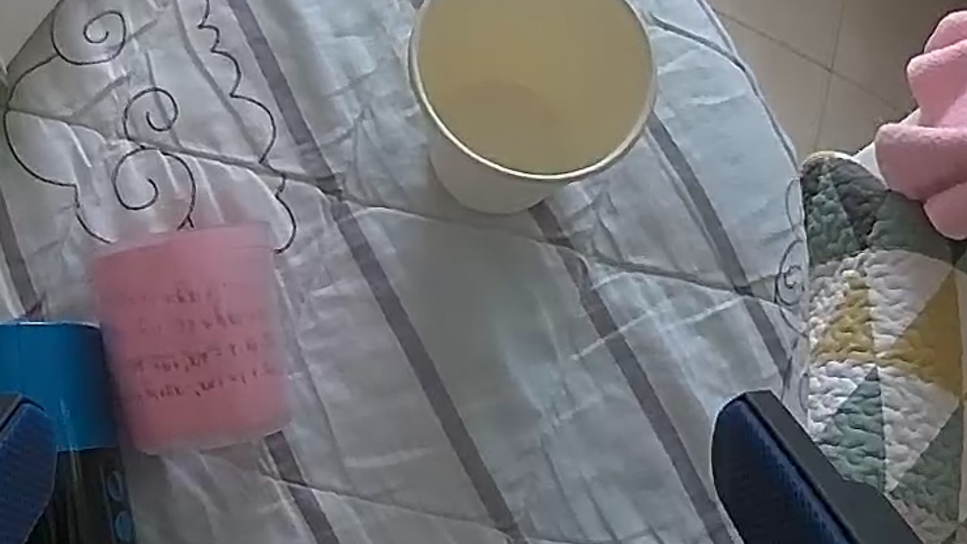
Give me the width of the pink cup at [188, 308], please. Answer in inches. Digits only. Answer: 2.2
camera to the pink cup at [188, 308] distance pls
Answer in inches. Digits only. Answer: 9.6
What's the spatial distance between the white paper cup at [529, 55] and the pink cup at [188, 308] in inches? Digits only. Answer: 5.2
